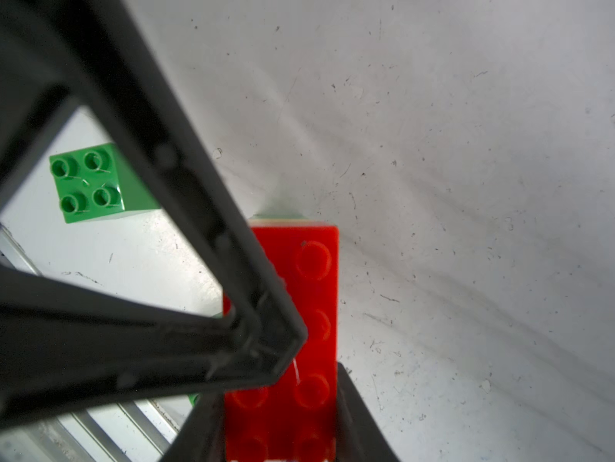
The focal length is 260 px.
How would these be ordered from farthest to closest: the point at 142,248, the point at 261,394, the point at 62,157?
the point at 142,248, the point at 62,157, the point at 261,394

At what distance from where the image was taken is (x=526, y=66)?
174mm

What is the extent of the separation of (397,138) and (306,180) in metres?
0.062

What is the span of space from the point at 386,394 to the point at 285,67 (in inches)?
8.24

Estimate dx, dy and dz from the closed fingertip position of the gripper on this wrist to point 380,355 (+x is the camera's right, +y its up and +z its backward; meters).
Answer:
(0.058, -0.027, -0.086)

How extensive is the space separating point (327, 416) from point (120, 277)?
0.154 meters

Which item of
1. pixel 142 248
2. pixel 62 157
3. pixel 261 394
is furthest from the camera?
pixel 142 248

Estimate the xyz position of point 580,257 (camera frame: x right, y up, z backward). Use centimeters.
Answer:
(17.7, -1.6, -19.1)

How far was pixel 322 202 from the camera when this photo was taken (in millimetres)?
167

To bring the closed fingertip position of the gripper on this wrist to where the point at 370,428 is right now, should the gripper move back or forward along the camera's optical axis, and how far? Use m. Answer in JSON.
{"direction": "back", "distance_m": 0.032}

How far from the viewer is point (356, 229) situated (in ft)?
0.562

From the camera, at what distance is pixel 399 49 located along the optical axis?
164 millimetres

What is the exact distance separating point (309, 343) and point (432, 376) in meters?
0.157

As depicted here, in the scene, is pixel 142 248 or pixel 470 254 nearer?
pixel 142 248

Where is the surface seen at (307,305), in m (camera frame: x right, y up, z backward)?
(0.000, -0.019, -0.070)

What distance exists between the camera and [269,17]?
15.3 cm

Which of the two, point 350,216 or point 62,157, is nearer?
point 62,157

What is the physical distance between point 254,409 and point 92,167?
124mm

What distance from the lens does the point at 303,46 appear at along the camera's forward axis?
0.515ft

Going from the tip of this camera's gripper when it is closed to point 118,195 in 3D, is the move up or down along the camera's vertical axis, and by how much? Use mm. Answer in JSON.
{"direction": "up", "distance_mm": 67}

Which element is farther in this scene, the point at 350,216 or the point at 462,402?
the point at 462,402

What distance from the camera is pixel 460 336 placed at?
186 millimetres

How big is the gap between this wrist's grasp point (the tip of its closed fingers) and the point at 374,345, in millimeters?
103

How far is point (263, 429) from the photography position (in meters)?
0.069

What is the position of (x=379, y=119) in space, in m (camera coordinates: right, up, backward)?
(0.044, 0.064, -0.166)

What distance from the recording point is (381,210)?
0.172 m
